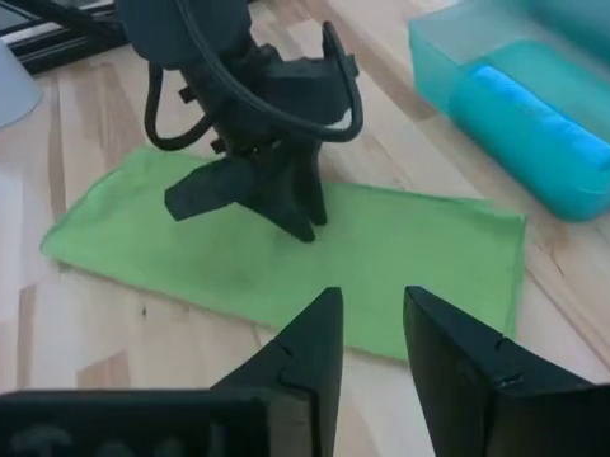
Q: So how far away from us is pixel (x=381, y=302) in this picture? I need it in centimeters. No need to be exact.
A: It's roughly 31 centimeters from the lens.
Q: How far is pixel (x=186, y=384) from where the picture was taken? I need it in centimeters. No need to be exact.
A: Approximately 30 centimeters.
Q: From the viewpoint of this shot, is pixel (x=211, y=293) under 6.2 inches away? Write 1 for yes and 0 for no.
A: 0
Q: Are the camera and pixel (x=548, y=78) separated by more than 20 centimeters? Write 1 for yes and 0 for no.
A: 1
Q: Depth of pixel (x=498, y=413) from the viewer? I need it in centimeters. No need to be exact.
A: Somewhere near 6 centimeters.
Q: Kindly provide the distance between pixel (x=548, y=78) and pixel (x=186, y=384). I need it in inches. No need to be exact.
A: About 18 inches, straight-line.
